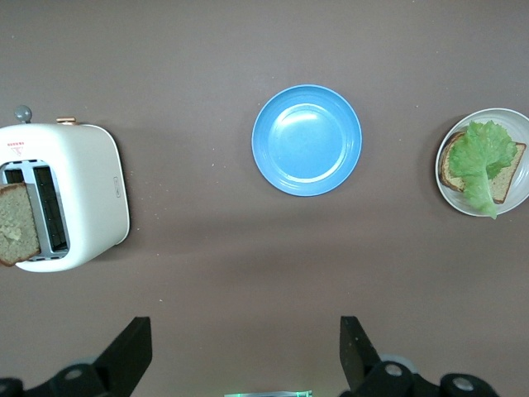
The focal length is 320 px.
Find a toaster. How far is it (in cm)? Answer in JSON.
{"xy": [67, 161], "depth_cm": 45.7}
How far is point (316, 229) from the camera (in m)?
0.63
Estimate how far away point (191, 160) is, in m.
0.61
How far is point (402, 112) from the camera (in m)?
0.59
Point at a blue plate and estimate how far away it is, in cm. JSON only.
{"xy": [307, 131], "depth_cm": 59.1}
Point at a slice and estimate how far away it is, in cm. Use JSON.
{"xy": [19, 240], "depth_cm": 44.5}
